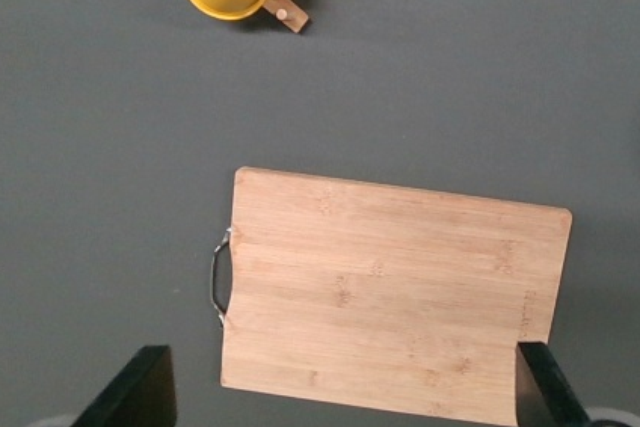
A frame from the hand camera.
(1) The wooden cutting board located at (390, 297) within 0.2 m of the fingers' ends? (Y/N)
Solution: N.
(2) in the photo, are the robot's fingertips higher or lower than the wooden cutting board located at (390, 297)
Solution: Lower.
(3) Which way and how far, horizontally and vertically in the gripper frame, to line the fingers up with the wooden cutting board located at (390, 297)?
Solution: Right 0.016 m, down 0.114 m.
